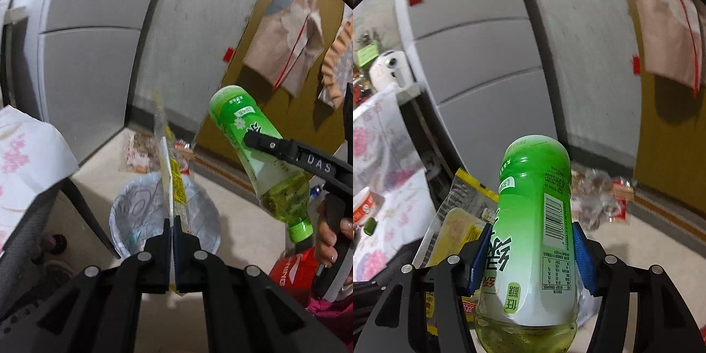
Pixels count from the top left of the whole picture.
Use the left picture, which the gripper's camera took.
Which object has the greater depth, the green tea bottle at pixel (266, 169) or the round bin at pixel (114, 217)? The round bin.
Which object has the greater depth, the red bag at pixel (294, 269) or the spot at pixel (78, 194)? The red bag at pixel (294, 269).
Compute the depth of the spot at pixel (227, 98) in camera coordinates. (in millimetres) 192 millimetres.
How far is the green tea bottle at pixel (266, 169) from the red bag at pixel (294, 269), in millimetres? 644 millimetres.
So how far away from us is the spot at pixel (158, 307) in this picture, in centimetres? 43.9 centimetres.
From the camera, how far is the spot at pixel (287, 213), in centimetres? 13.4 centimetres.
